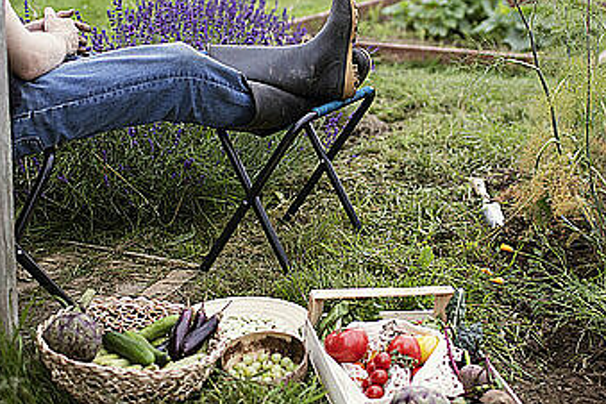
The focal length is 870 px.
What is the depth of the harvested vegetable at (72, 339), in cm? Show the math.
Edge pixels: (42, 335), (102, 335)
Physical size: about 13.7 cm
Size in pixels = 102 - 42 = 60 px
Distance from the camera = focal length * physical size / size in pixels = 870 * 13.7 / 60 = 198.7 cm
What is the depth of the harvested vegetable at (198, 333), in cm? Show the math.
Edge pixels: (182, 353), (219, 315)
Physical size: about 13.0 cm
Size in pixels = sqrt((219 - 182)^2 + (353 - 315)^2) = 53 px
Distance from the camera = focal length * physical size / size in pixels = 870 * 13.0 / 53 = 213.4 cm
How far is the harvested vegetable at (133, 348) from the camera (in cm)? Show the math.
Edge pixels: (103, 334), (157, 360)
Physical size: about 14.1 cm
Size in pixels = sqrt((157 - 103)^2 + (360 - 334)^2) = 60 px
Distance from the camera = focal length * physical size / size in pixels = 870 * 14.1 / 60 = 204.4 cm
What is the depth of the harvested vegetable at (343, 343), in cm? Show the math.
Edge pixels: (323, 346), (369, 346)
Physical size: about 11.0 cm
Size in pixels = 369 - 323 = 46 px
Distance from the camera = focal length * physical size / size in pixels = 870 * 11.0 / 46 = 208.0 cm
